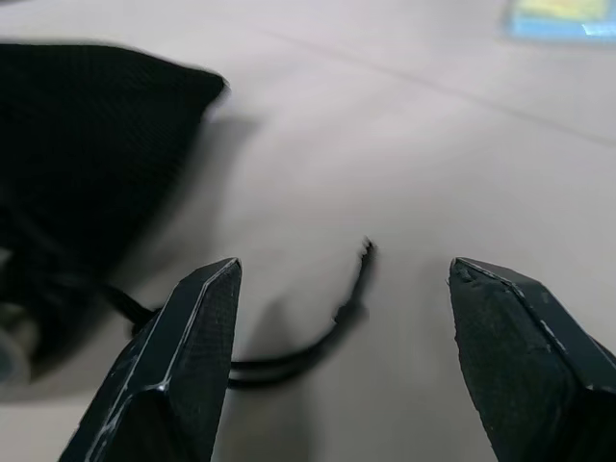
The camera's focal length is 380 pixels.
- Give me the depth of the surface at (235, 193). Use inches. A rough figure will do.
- 6 in.
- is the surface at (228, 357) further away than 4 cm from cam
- Yes.
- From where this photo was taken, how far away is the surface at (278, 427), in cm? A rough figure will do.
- 9 cm.
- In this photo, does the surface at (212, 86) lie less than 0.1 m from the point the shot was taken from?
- No.
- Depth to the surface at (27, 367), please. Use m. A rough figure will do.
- 0.11 m.
